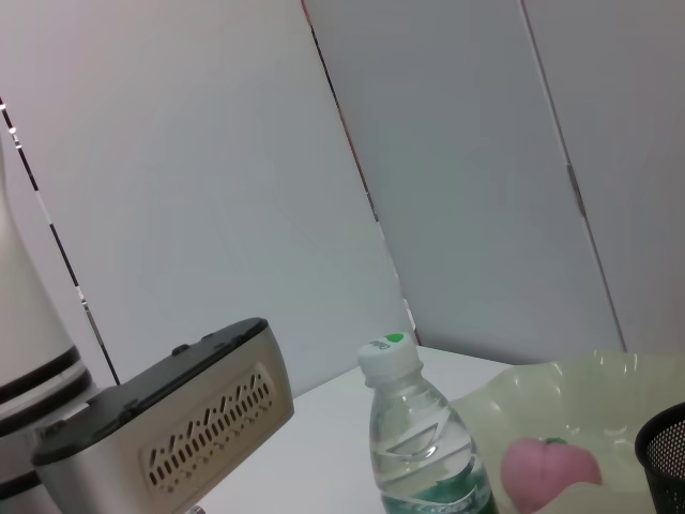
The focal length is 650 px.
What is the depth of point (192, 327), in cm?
84.3
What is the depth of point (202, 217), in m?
0.843
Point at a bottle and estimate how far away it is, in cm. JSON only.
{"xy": [420, 439], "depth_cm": 34.4}
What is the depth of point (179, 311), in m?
0.836
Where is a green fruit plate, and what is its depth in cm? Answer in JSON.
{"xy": [578, 391], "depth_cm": 54.5}
